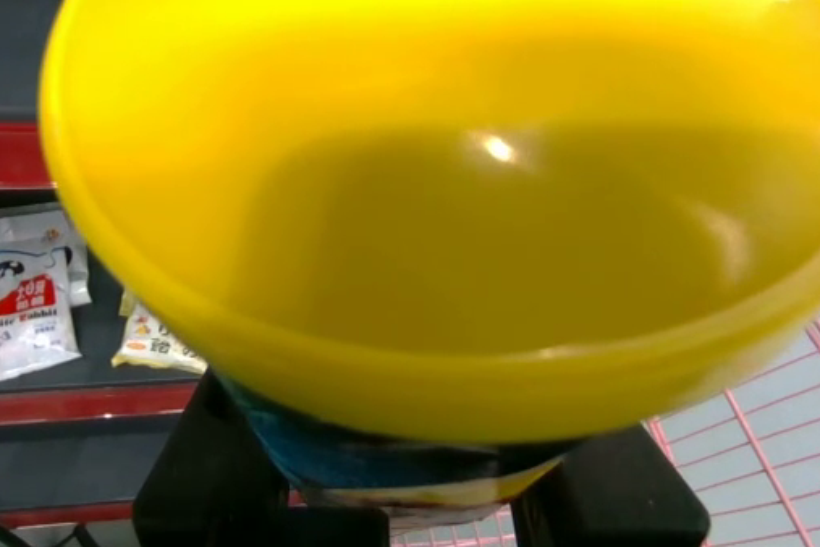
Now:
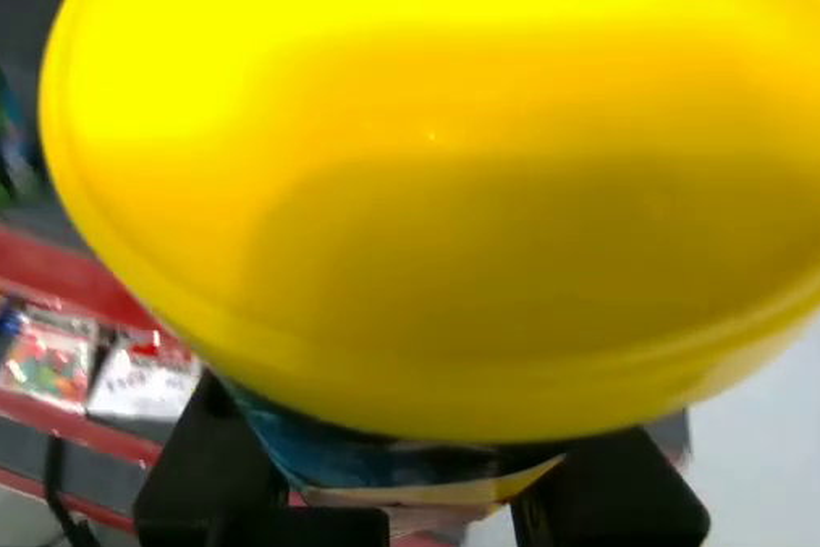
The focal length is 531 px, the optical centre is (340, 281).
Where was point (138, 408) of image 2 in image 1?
[16, 364]
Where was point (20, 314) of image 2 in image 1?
out of view
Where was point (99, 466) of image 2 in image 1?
[23, 474]
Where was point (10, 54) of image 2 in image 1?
out of view
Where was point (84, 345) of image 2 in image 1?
out of view
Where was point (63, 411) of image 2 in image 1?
out of view
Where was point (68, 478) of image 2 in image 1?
out of view
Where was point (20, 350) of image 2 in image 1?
out of view
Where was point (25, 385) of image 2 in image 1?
out of view
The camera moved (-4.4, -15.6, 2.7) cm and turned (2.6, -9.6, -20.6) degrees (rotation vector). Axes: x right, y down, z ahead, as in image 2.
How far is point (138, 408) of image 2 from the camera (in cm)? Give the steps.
Same point in image 1: (16, 364)
Lens distortion: small
Without the rotation = (16, 364) rotated by (-2.6, 9.6, 20.6) degrees = (114, 285)
Parallax in y = 285 - 408 = -123 px
Pixels from centre = 285 - 281 = 4 px
Depth = (focal length * move down - pixels from centre * move ahead) / parallax = (531 * (-15.6) - 4 * 2.7) / (-123) = (-8283.6 - 10.8) / (-123) = -8294.4 / (-123) = 67.4 cm
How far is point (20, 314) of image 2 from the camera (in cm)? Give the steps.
Same point in image 1: out of view, so can't triangulate
Depth ≈ 72.6 cm
